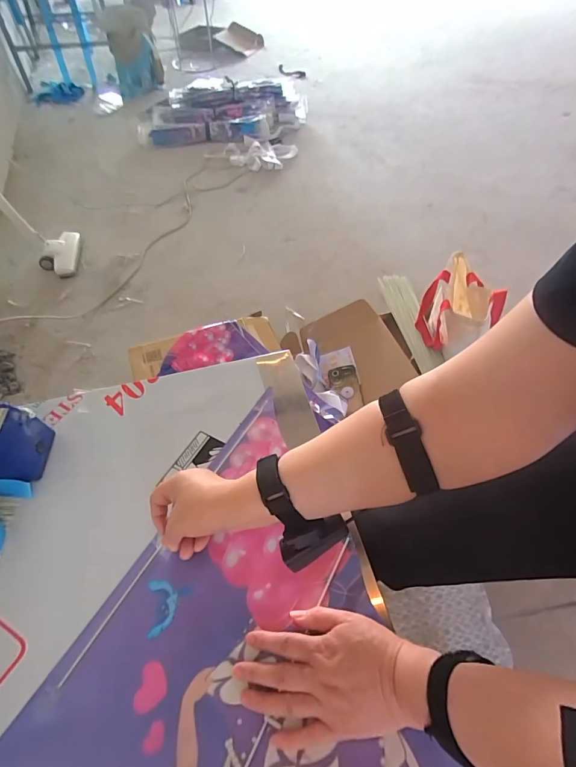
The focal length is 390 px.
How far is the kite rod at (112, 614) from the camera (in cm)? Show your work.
Opposite edges: (161, 543), (58, 689)
Real size ≈ 18.8 cm
Size in the image = sqrt((161 - 58)^2 + (689 - 543)^2) = 179 px
Distance = focal length * real size / size in the image = 390 * 18.8 / 179 = 41.0 cm
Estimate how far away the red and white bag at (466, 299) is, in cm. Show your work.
Opposite edges: (480, 278), (425, 345)
Real size ≈ 23.2 cm
Size in the image = sqrt((480 - 425)^2 + (345 - 278)^2) = 87 px
Distance = focal length * real size / size in the image = 390 * 23.2 / 87 = 104.0 cm
